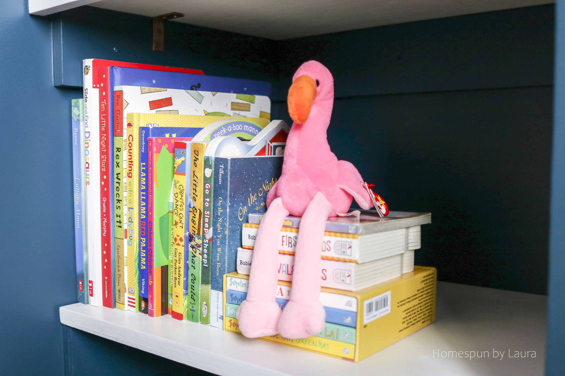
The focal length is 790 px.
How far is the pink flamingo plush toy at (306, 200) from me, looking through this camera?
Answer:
roughly 0.716 meters
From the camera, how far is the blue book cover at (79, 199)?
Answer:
roughly 0.826 meters
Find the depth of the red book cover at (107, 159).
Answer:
roughly 0.801 meters
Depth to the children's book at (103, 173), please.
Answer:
roughly 0.806 meters
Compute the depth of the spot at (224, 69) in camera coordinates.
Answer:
roughly 0.983 meters
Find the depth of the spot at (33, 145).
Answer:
roughly 0.809 meters
